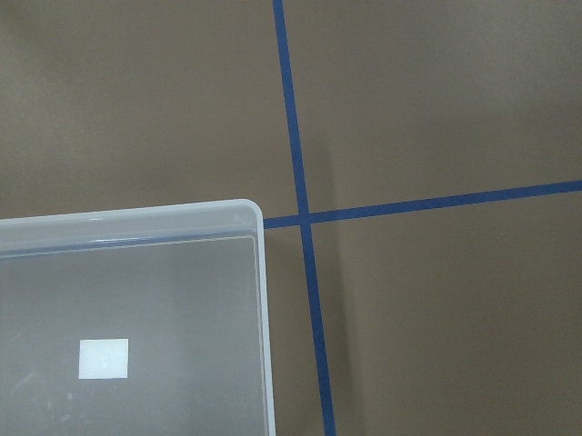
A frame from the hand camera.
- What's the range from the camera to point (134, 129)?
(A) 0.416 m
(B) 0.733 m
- (A) 0.416 m
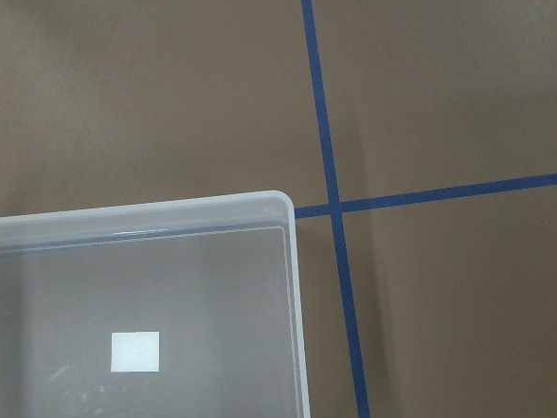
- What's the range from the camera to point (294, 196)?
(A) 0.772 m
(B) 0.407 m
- (B) 0.407 m
